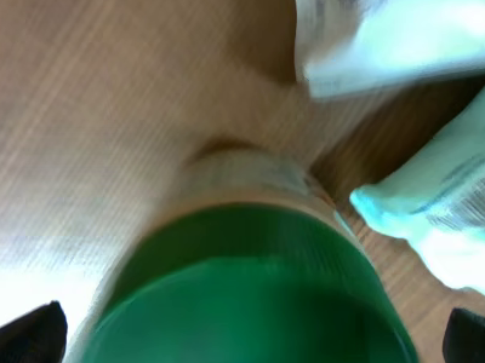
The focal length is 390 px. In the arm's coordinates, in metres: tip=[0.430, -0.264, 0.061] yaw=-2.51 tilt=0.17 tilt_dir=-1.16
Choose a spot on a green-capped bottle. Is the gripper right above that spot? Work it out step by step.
Green-capped bottle: pixel (246, 310)
Spot straight below the gripper: (249, 230)
Gap right in the image ≈ -0.002 m
Gap up in the image ≈ 0.020 m (measured in the arm's xy plane; from this camera angle, the point appears below the landing spot)
Image right, in the arm's axes = (cos(yaw), sin(yaw)) = (cos(-2.51), sin(-2.51)) = (-0.807, -0.590)
Image up, in the arm's axes = (-sin(yaw), cos(yaw)) = (0.590, -0.807)
Move = gap right · image right + gap up · image up = -0.002 · (-0.807, -0.590) + 0.020 · (0.590, -0.807) = (0.013, -0.015) m
New position = tip + move = (0.430, -0.264) + (0.013, -0.015) = (0.443, -0.279) m
Distance to move = √(0.013² + (-0.015)²) = 0.01985 m
Lined up (within 0.02 m)? 0.01985 < 0.02, so yes
